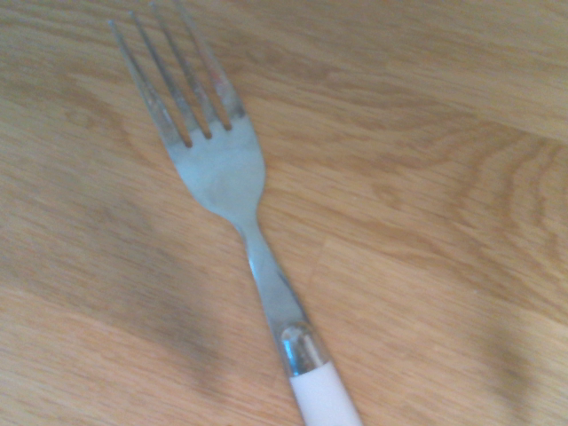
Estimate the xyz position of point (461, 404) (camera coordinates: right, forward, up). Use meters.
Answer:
(0.051, 0.156, -0.057)

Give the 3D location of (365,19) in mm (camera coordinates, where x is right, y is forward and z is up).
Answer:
(25, 166, 58)

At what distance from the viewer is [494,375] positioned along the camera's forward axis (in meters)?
0.156

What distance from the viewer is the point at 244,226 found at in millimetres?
161

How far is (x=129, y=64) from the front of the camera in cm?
16.8

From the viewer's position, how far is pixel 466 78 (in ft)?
0.534

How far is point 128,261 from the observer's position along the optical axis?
0.537 ft

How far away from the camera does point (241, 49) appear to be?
16.7 cm

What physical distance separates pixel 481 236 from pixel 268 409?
8.1 centimetres

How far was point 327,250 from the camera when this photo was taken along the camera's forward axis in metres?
0.161

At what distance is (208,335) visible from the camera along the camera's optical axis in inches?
6.35

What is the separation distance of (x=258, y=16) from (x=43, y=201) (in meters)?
0.087

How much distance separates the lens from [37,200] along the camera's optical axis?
16.6 cm

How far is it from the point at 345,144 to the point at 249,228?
0.039 metres

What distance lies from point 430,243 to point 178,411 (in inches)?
3.52

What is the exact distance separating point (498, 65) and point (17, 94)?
148 mm

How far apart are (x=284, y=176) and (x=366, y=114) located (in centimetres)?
3.1

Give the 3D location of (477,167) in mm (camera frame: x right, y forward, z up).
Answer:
(57, 160, 12)
